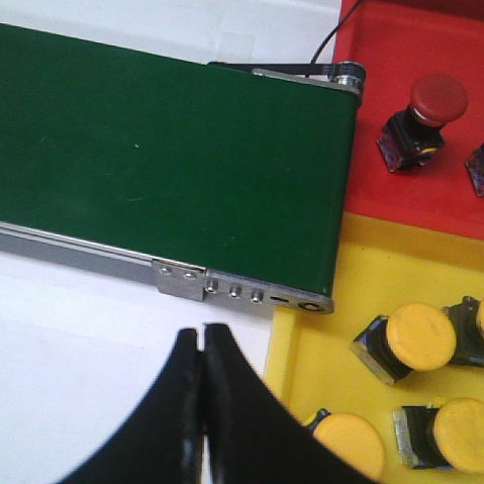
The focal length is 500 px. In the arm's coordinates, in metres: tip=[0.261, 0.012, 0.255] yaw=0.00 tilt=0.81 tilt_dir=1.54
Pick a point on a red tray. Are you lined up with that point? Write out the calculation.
Red tray: at (404, 211)
Spot straight below the gripper: (200, 433)
Gap right in the picture ≈ 0.146 m
Gap up in the picture ≈ 0.143 m
Picture right, in the arm's axes = (cos(yaw), sin(yaw)) = (cos(0.00), sin(0.00)) = (1.000, 0.000)
Picture up, in the arm's axes = (-sin(yaw), cos(yaw)) = (0.000, 1.000)
Move = gap right * picture right + gap up * picture up = 0.146 * (1.000, 0.000) + 0.143 * (0.000, 1.000) = (0.146, 0.143) m
Goal = tip + move = (0.261, 0.012) + (0.146, 0.143) = (0.407, 0.155) m
Distance to move = sqrt(0.146^2 + 0.143^2) = 0.204 m
Lined up (within 0.02 m)? 0.204 >= 0.02, so no
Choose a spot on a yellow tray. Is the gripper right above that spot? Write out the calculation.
Yellow tray: at (323, 354)
Spot straight below the gripper: (200, 433)
Gap right in the picture ≈ 0.087 m
Gap up in the picture ≈ 0.051 m
Picture right, in the arm's axes = (cos(yaw), sin(yaw)) = (cos(0.00), sin(0.00)) = (1.000, 0.000)
Picture up, in the arm's axes = (-sin(yaw), cos(yaw)) = (0.000, 1.000)
Move = gap right * picture right + gap up * picture up = 0.087 * (1.000, 0.000) + 0.051 * (0.000, 1.000) = (0.087, 0.051) m
Goal = tip + move = (0.261, 0.012) + (0.087, 0.051) = (0.348, 0.063) m
Distance to move = sqrt(0.087^2 + 0.051^2) = 0.101 m
Lined up (within 0.02 m)? 0.101 >= 0.02, so no
